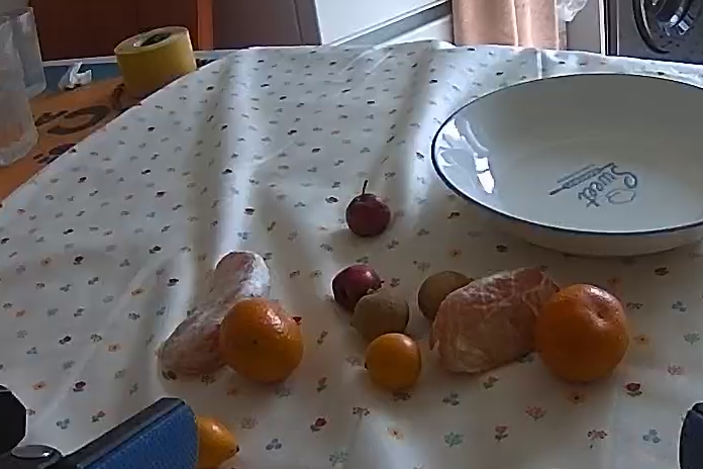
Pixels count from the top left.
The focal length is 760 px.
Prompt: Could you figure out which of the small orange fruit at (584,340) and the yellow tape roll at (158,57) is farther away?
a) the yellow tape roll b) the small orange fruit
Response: a)

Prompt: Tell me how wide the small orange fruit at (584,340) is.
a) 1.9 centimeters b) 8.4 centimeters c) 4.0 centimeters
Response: c)

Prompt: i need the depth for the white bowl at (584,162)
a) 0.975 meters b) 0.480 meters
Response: b)

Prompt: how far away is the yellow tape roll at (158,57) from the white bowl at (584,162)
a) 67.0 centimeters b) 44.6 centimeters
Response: b)

